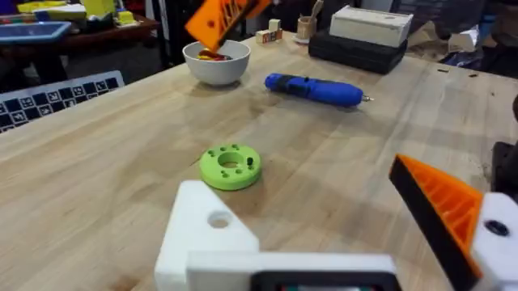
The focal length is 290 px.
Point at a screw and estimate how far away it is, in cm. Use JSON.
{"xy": [495, 226], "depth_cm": 15.2}
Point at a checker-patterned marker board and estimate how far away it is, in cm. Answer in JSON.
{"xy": [29, 103], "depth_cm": 121.3}
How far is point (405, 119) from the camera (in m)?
0.581
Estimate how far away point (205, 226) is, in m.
0.127
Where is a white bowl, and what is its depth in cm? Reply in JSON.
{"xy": [214, 72], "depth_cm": 62.0}
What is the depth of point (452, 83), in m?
0.732
